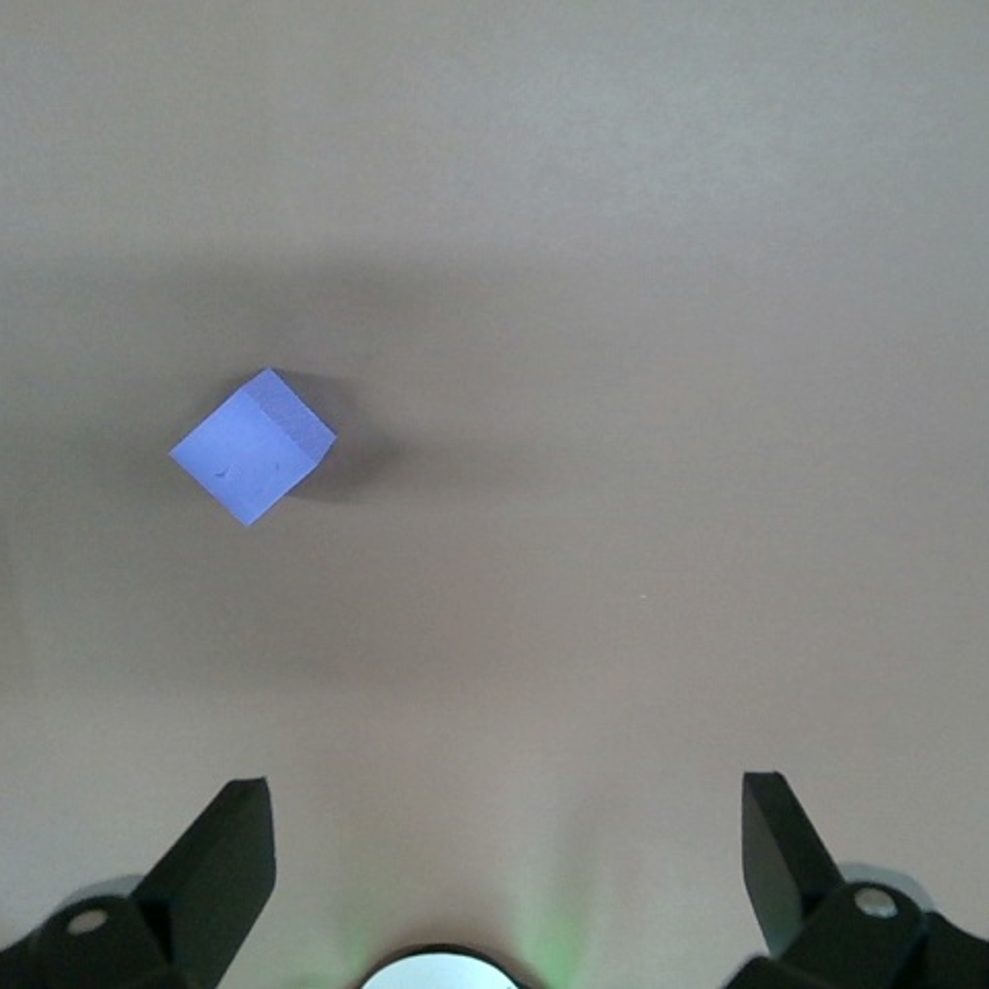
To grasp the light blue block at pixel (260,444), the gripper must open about 7.5 cm.
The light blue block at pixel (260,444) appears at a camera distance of 45.2 cm.
